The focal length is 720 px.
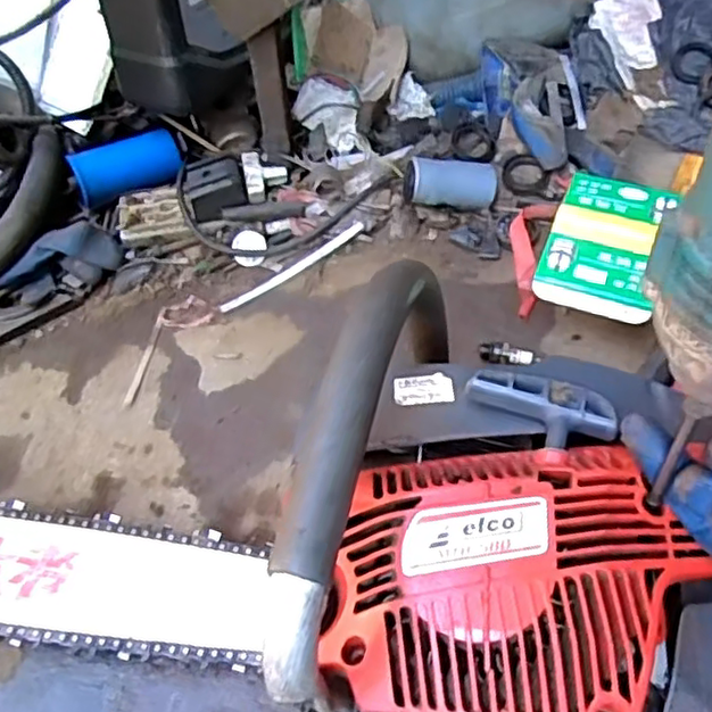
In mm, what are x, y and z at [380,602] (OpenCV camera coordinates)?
(10, 103, 303)

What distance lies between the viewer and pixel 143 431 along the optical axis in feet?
1.786

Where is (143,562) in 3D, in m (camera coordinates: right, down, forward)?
(-0.135, 0.131, 0.460)

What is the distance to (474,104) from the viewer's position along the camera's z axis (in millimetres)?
700

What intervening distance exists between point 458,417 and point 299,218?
1.050ft

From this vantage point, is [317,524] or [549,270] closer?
[317,524]

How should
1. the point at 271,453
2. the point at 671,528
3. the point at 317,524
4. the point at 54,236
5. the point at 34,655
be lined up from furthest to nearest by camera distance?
1. the point at 54,236
2. the point at 271,453
3. the point at 34,655
4. the point at 671,528
5. the point at 317,524

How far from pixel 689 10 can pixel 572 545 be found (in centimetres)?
60.3

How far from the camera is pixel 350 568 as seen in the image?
1.066ft

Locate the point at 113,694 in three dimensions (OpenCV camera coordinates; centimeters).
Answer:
(-14.7, 20.4, 43.8)

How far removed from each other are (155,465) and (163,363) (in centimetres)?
9.0

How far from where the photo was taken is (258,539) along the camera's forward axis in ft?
1.619

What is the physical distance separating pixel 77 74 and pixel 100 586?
1.437 feet

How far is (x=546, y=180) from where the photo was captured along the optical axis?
65.5 cm

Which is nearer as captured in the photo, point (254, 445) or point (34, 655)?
point (34, 655)

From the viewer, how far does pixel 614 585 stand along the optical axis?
298 mm

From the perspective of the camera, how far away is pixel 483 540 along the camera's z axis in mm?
309

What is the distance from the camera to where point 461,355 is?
574 millimetres

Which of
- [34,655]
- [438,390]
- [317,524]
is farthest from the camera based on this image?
[34,655]

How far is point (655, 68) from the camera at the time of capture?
0.683 m

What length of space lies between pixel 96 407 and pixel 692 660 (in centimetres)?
43.4

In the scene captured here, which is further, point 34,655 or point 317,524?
point 34,655

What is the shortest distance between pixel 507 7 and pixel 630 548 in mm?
526
